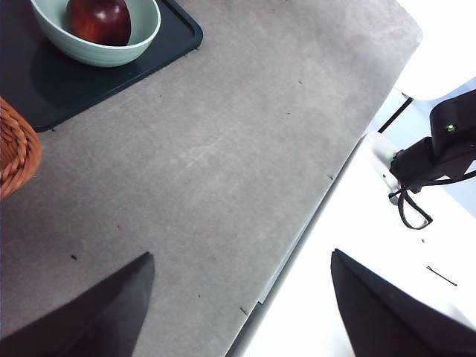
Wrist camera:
To set a cup down right next to the bowl @ (56, 27), which side of the image should it go on, left or right?
A: left B: right
Answer: A
Would the dark tray @ (47, 85) be on the right or left hand side of a person looking over the camera's shoulder?
A: left B: right
Answer: A
